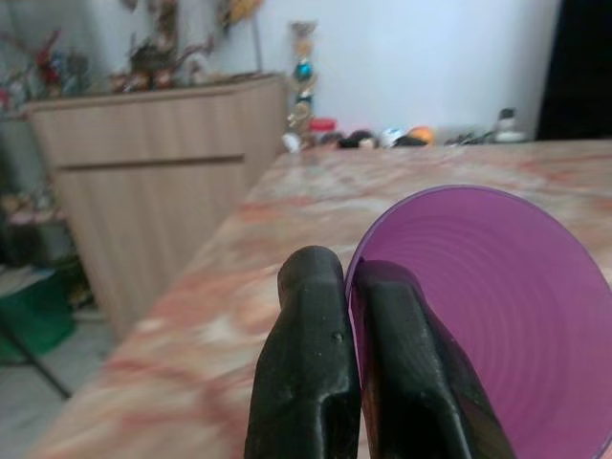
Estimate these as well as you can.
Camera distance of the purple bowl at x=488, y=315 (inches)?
about 5.2 inches
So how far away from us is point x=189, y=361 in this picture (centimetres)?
about 30.7 centimetres
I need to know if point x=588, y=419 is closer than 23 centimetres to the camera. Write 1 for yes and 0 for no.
1
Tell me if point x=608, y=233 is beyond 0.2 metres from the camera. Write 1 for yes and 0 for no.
1
